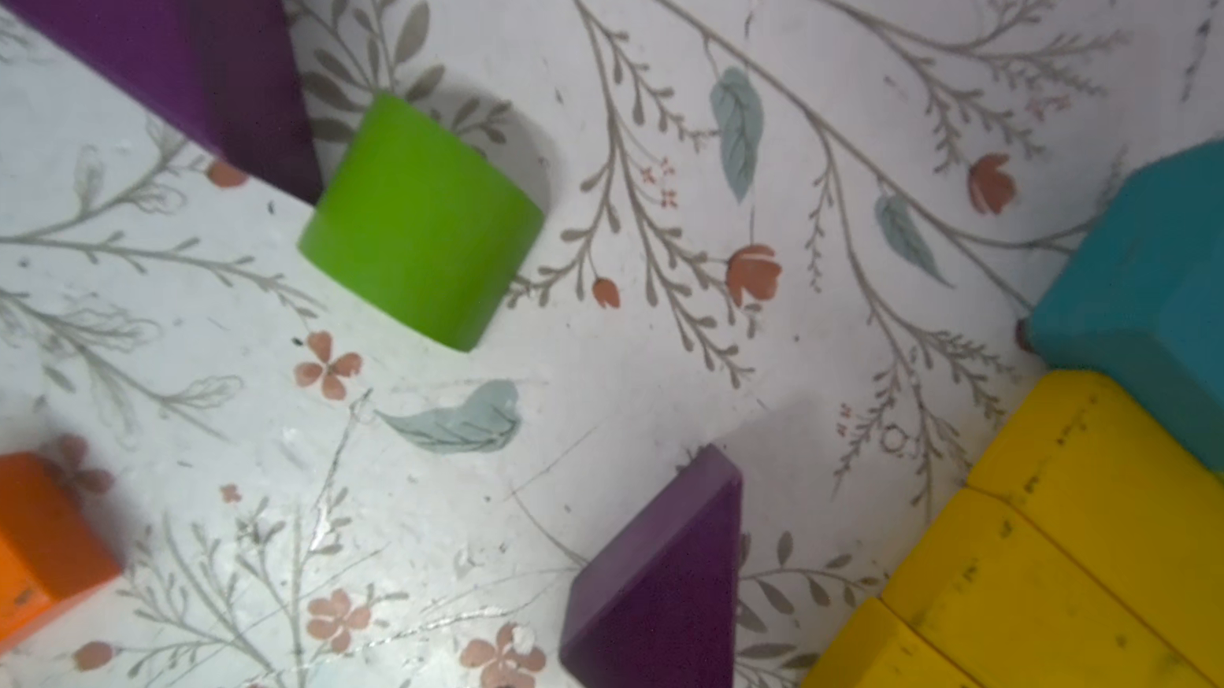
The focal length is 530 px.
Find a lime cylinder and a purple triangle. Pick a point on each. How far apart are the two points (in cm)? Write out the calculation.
Lime cylinder: at (422, 227), depth: about 8.9 cm
Purple triangle: at (648, 634), depth: about 9.8 cm
Difference in the image plane: about 7.7 cm
Depth difference = 9.8 - 8.9 = 0.9 cm
Total distance = sqrt(difference in the image plane^2 + depth difference^2) = sqrt(7.7^2 + 0.9^2) = 7.8 cm
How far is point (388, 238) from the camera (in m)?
0.089
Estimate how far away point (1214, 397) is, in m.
0.089
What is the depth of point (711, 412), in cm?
11.3
